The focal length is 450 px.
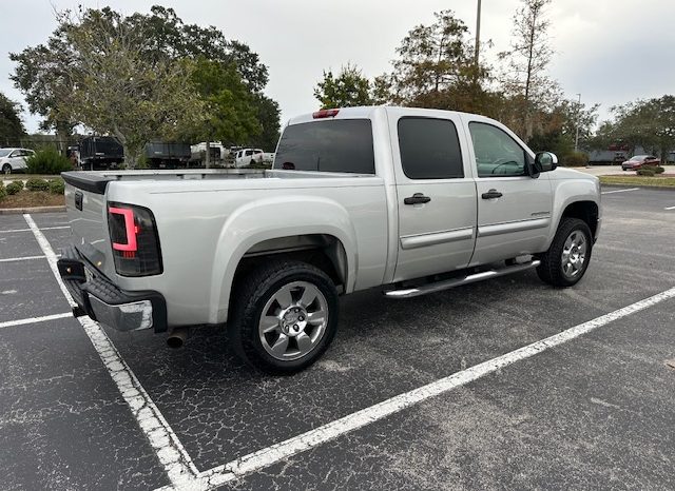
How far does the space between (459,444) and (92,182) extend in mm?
2575

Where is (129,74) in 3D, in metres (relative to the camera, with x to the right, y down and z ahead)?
(-6.27, -5.16, 13.56)

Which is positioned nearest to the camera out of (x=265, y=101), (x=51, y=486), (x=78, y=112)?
(x=51, y=486)

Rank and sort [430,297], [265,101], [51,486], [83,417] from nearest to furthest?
1. [51,486]
2. [83,417]
3. [430,297]
4. [265,101]

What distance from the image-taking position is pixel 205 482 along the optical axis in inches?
84.0

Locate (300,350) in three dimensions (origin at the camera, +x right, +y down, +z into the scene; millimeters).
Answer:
(-262, 734, 3150)

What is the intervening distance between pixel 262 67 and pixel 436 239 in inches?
1715

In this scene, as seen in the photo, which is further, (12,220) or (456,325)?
(12,220)

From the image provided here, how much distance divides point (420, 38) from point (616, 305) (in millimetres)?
17293

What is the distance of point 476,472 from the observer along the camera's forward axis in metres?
2.20

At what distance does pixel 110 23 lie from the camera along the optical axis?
16.5 metres

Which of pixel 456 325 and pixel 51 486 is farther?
pixel 456 325

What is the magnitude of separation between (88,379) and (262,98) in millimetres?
44908

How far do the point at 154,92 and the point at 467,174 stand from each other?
13.3m

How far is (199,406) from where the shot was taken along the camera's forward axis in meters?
2.79

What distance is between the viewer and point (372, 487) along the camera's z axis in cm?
211

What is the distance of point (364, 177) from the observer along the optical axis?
11.1 feet

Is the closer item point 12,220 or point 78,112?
point 12,220

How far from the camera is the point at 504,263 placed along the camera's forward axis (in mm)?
5422

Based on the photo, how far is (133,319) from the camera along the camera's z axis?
2508 mm

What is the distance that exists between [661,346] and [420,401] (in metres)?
2.27

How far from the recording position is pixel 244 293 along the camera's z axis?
2904mm

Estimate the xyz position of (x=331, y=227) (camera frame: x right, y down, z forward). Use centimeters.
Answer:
(-4, -13, 306)
